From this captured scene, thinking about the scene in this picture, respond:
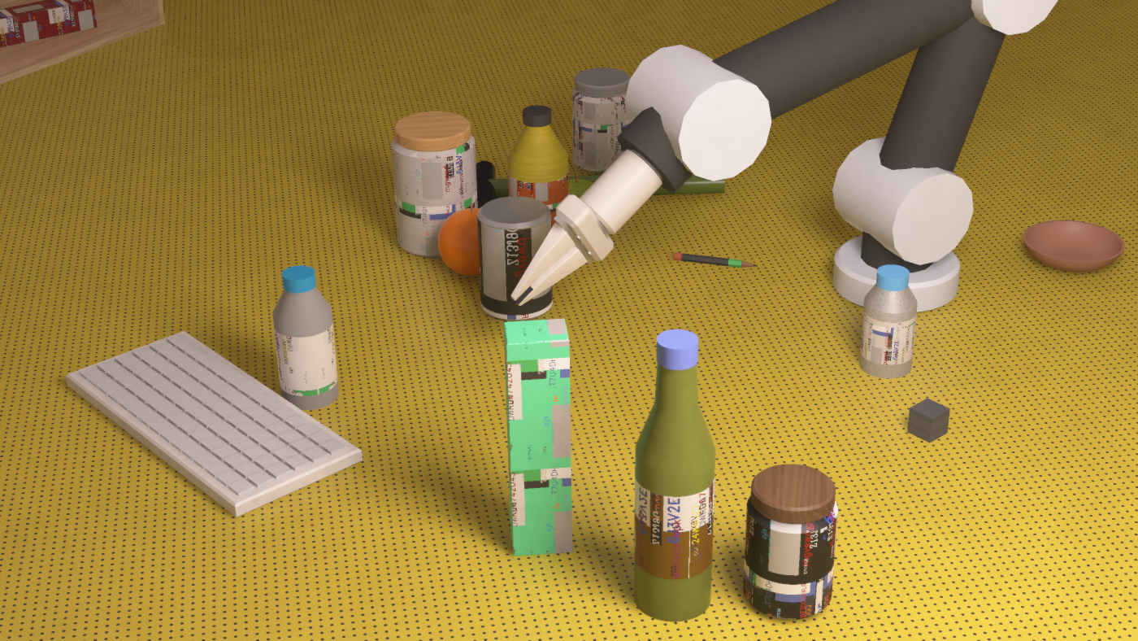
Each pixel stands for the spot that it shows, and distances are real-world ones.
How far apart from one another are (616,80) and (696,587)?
0.884 meters

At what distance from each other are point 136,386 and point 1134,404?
928 mm

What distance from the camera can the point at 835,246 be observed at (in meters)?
1.927

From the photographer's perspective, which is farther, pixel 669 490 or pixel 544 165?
pixel 544 165

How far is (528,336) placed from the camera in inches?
52.78

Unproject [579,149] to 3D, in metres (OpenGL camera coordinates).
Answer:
(0.013, 0.205, -2.102)

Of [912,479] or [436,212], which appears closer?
[912,479]

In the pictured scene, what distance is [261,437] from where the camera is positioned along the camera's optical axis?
1558 mm

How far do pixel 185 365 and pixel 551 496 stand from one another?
1.500 ft

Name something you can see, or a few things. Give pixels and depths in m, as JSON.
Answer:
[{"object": "bottle", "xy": [888, 324], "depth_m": 1.643}, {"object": "jar", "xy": [790, 542], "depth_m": 1.306}]

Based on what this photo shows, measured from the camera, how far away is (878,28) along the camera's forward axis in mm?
1649

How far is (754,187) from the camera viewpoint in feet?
6.789

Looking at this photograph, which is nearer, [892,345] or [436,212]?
[892,345]

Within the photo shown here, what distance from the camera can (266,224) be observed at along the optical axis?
1995 mm

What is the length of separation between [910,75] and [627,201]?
0.340 metres

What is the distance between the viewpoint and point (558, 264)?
5.375 ft

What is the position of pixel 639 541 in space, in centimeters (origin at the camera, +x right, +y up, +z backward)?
(5.3, -16.8, -133.1)

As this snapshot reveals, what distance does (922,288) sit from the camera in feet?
5.800
